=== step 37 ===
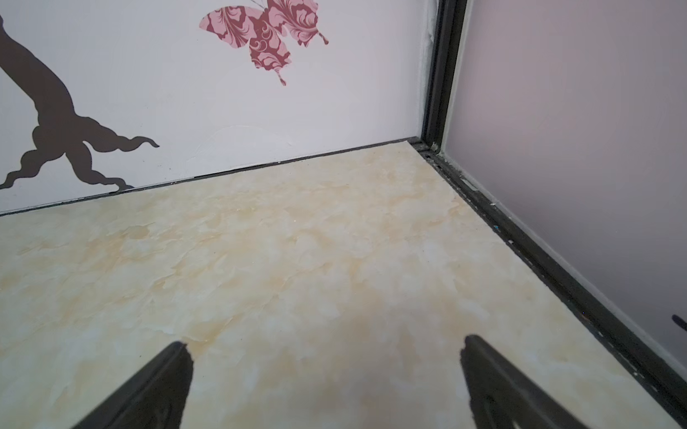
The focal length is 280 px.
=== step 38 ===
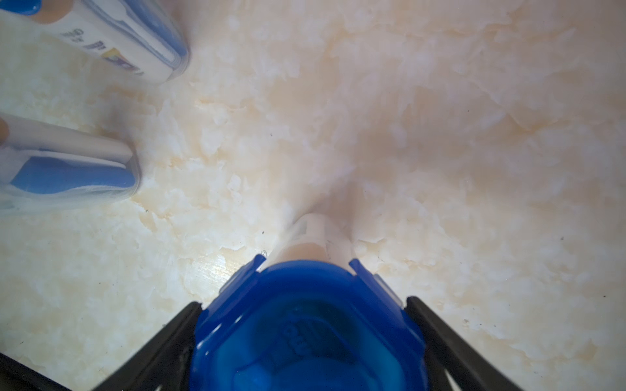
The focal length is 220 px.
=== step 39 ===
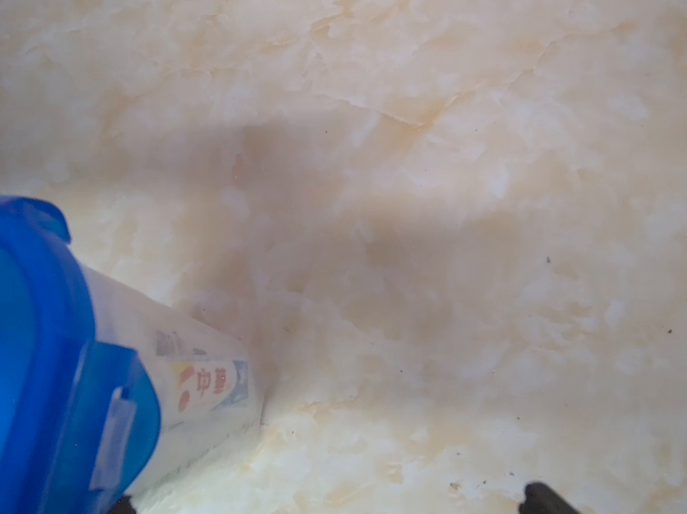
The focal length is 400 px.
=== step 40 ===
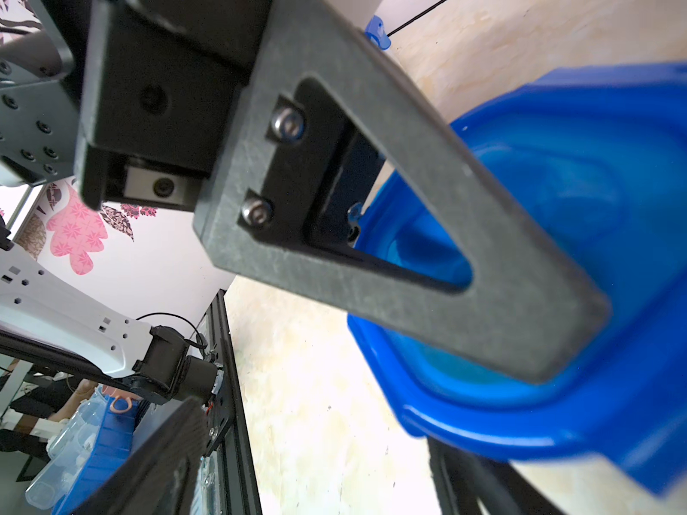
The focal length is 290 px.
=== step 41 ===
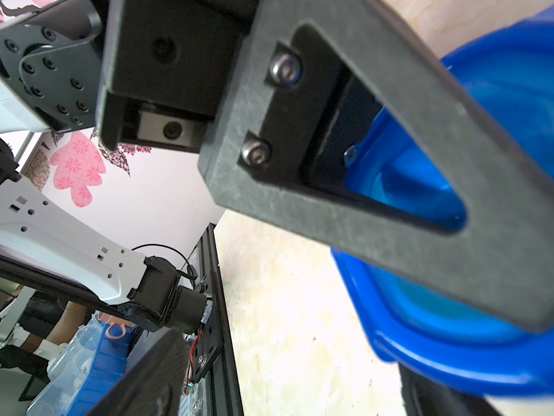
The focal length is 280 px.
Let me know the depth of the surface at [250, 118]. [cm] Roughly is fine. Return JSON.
{"estimate_cm": 8}
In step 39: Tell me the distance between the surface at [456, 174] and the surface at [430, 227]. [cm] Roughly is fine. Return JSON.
{"estimate_cm": 4}
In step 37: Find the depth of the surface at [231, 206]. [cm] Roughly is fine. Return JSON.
{"estimate_cm": 41}
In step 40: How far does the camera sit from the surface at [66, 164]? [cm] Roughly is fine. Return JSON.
{"estimate_cm": 14}
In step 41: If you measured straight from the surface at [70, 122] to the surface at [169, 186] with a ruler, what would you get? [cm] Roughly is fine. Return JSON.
{"estimate_cm": 60}
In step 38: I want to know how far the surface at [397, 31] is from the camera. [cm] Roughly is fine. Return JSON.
{"estimate_cm": 23}
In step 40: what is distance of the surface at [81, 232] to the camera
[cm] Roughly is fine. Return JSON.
{"estimate_cm": 59}
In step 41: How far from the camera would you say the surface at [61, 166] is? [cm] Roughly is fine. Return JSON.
{"estimate_cm": 68}
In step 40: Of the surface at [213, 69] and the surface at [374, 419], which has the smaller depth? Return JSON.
{"estimate": "surface at [213, 69]"}
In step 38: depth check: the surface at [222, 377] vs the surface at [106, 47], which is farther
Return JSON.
{"estimate": "surface at [106, 47]"}
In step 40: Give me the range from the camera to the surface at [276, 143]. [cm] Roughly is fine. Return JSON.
{"estimate_cm": 7}
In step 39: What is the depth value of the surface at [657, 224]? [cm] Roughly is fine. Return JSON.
{"estimate_cm": 22}
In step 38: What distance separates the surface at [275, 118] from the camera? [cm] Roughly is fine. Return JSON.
{"estimate_cm": 24}
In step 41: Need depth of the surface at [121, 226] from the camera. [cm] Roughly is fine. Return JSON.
{"estimate_cm": 75}
